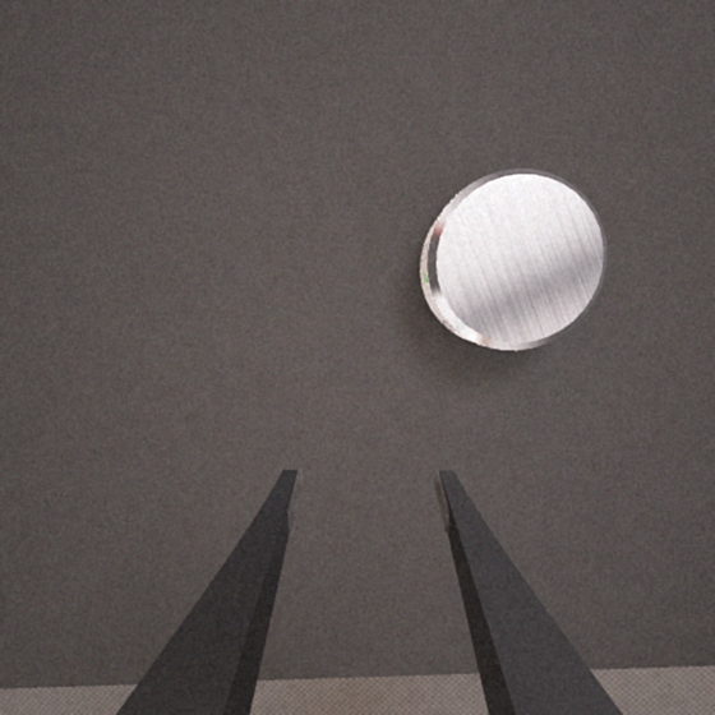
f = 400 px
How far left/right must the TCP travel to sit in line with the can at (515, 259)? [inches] 3in to the right
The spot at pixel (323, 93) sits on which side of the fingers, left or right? Left
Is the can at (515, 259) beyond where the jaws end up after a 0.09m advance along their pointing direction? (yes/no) Yes
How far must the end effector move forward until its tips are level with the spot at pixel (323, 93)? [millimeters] 173mm
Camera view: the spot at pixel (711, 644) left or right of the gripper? Right
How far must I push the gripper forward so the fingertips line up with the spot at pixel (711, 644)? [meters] 0.10m
